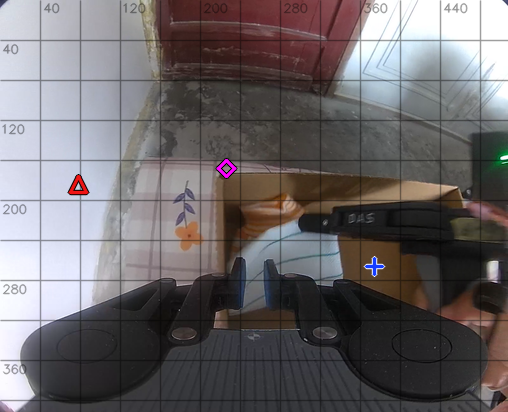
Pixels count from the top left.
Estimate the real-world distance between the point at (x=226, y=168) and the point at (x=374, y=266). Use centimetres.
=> ~24.8 centimetres.
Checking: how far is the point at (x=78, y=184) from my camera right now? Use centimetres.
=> ~49.9 centimetres.
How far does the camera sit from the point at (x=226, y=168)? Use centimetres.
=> ~32.5 centimetres.
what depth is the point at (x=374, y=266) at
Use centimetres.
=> ~29.6 centimetres.
